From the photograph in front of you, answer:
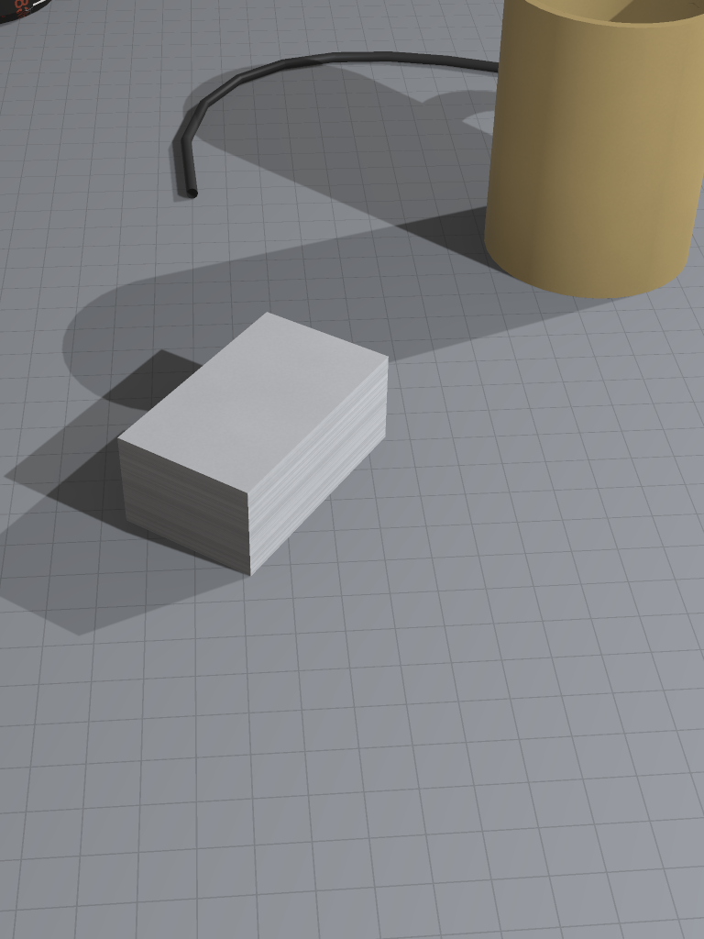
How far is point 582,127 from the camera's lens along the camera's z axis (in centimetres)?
43.4

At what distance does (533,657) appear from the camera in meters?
0.351

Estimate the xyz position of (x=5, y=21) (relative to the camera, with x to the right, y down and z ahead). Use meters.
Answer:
(-0.145, -0.188, 0.623)

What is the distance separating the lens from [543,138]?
44.3 cm

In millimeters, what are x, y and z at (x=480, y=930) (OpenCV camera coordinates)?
(26, 91, 295)

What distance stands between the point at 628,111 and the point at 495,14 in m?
0.231

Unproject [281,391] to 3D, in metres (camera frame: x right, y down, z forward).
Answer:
(-0.018, -0.020, 0.384)

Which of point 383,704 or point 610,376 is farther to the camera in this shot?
point 610,376

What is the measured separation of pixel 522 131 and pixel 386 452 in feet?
0.371

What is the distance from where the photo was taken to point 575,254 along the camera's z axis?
0.461 meters

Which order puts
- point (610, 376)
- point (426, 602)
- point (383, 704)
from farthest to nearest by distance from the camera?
point (610, 376) > point (426, 602) > point (383, 704)

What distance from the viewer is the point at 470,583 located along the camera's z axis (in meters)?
0.370

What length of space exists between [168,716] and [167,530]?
0.059 meters

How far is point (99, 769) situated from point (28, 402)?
0.136m

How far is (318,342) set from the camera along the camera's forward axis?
401 mm

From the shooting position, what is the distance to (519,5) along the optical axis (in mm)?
430

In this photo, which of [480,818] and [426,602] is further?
[426,602]

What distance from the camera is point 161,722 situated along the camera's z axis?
13.16 inches

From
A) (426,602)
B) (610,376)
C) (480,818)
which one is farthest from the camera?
(610,376)

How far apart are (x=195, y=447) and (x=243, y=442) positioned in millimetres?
12

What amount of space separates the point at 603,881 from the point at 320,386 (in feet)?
0.482

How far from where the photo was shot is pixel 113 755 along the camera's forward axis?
32.7 centimetres
